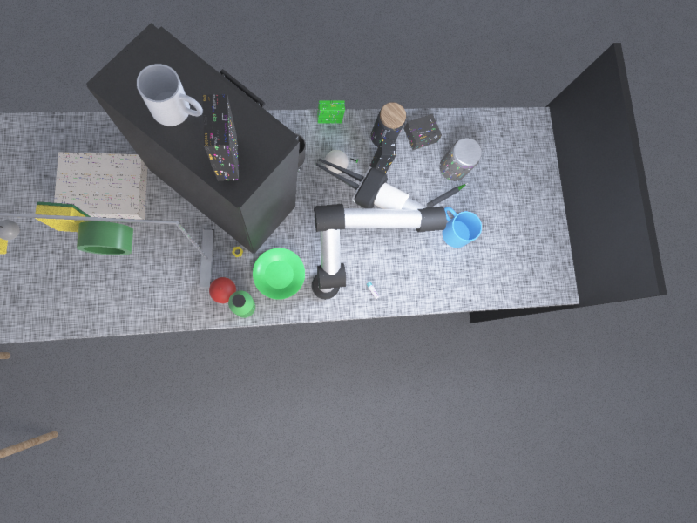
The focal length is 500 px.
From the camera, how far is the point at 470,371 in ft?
7.426

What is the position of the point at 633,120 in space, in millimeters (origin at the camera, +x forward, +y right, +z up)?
(1214, 699, 345)

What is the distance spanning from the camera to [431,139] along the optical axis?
4.716 ft

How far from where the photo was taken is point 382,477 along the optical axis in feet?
7.004

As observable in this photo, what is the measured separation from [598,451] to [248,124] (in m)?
2.196

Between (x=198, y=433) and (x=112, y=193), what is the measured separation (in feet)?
3.931

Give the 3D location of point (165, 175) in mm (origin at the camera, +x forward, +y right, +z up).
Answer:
(1221, -450, 212)

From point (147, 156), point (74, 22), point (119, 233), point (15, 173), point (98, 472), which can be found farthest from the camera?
point (74, 22)

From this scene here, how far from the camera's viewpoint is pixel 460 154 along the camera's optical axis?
4.412 feet

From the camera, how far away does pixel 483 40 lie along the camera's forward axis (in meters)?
2.579

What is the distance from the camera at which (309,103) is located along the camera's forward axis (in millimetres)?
2397

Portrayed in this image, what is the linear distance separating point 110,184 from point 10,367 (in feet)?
4.091

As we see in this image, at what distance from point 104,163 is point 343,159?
24.63 inches

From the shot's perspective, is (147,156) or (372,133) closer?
(147,156)

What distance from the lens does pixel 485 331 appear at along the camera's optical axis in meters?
2.306

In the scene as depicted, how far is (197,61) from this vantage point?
962 mm

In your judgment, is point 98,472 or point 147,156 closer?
point 147,156

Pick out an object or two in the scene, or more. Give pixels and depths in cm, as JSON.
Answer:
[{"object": "sponge", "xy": [60, 211], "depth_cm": 94.5}, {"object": "ball", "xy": [336, 159], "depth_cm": 136.4}]
